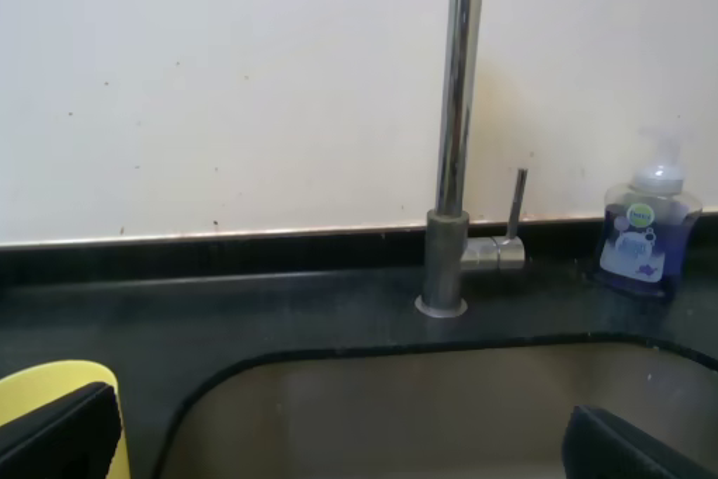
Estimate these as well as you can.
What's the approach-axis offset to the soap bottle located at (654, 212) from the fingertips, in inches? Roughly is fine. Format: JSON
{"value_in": 13}
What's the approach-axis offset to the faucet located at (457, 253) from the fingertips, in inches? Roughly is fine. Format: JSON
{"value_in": 11}
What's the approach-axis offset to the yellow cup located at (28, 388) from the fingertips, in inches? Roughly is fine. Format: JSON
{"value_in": 4}
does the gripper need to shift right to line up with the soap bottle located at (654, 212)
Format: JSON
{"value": true}
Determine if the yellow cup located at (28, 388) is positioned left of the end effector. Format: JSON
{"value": true}
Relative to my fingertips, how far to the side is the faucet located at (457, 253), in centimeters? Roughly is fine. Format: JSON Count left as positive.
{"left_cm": -10}
